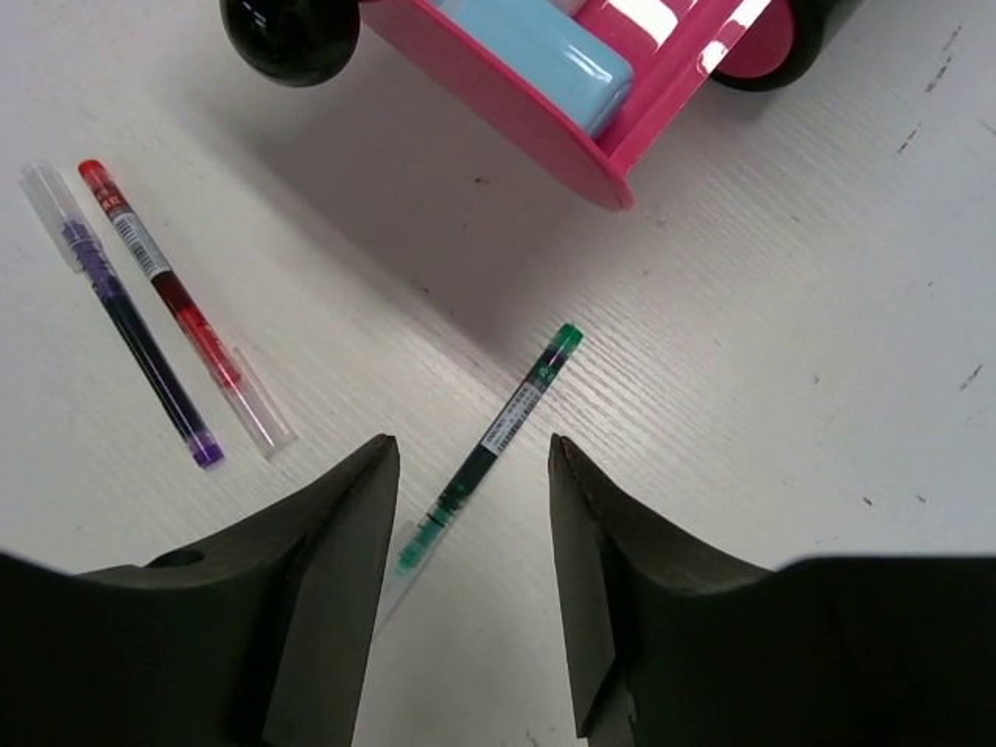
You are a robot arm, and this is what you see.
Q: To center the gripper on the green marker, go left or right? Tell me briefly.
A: Left, that's it.
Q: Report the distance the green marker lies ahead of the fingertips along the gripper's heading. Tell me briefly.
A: Looks like 2.4cm.
